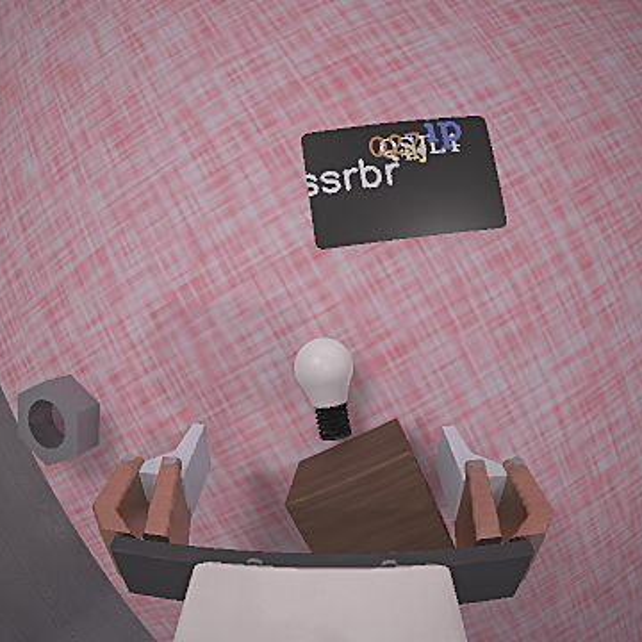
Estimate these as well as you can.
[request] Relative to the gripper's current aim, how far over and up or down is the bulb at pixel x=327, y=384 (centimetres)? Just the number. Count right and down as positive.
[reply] [+0.1, -2.3]
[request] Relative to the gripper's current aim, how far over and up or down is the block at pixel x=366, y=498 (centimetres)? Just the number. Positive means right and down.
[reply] [+1.5, +0.2]
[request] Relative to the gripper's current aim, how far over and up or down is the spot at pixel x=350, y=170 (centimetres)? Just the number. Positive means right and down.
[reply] [+1.1, -10.1]
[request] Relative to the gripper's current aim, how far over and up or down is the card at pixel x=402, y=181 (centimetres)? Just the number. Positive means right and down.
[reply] [+3.3, -9.7]
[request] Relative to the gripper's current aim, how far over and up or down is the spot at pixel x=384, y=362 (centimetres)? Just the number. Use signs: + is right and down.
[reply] [+2.6, -2.2]
